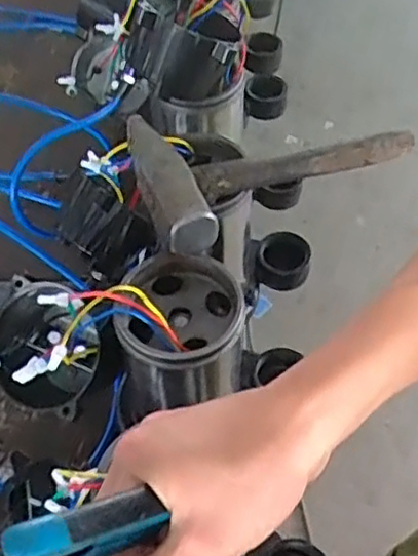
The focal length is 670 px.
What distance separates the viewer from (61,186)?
815 millimetres

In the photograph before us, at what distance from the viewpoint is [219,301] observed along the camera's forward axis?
1.699 ft

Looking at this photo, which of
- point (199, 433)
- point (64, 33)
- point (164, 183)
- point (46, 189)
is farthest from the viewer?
point (64, 33)

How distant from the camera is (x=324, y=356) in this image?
1.032 feet

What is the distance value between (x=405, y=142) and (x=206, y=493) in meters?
0.38

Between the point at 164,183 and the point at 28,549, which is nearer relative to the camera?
the point at 28,549

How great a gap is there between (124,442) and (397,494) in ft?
4.43

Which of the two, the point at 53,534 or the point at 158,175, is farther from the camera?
the point at 158,175

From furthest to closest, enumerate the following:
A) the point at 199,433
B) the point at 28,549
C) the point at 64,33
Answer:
the point at 64,33 → the point at 199,433 → the point at 28,549

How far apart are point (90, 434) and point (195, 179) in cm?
26.3

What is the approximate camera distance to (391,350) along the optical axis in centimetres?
30.3

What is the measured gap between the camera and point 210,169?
51.6 centimetres

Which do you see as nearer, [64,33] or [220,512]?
[220,512]

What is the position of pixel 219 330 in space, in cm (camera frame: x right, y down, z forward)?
(0.8, 3.8, 48.4)

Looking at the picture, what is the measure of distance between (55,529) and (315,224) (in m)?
1.60

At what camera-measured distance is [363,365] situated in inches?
11.89

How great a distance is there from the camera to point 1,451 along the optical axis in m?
0.61

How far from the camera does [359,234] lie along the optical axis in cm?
183.4

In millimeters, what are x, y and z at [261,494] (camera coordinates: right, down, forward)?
(23, 95, 296)

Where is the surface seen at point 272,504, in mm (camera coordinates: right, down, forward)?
(28, 99, 297)

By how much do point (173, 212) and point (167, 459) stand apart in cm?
21.4

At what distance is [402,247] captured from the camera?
6.077 feet
